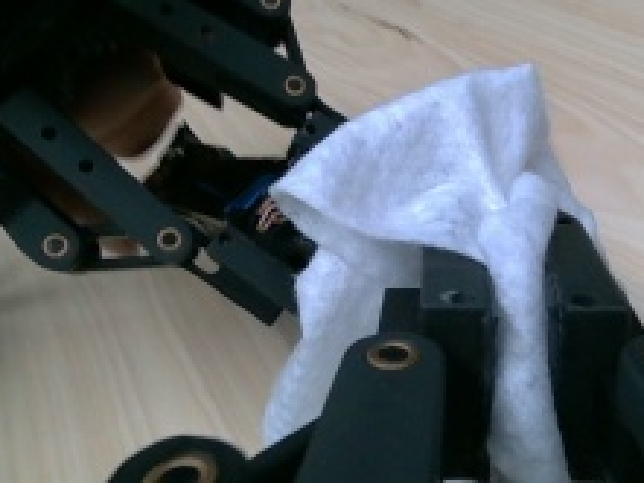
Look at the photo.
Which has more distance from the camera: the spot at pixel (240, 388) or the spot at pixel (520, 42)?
The spot at pixel (520, 42), I'd say.
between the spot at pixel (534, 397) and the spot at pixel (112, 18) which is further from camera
The spot at pixel (112, 18).
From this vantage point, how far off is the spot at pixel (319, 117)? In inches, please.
I'd estimate 6.2 inches.
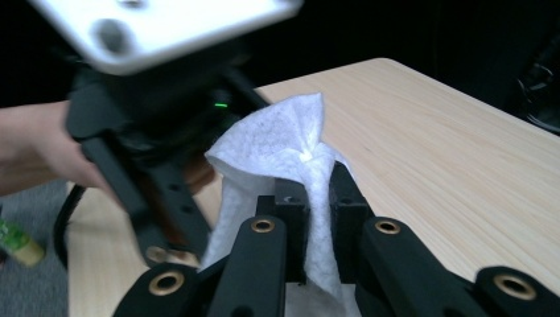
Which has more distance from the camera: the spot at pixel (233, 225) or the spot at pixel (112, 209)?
The spot at pixel (112, 209), I'd say.
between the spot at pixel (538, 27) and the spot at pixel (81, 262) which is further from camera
The spot at pixel (538, 27).
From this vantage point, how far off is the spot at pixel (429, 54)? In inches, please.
I'd estimate 52.1 inches.
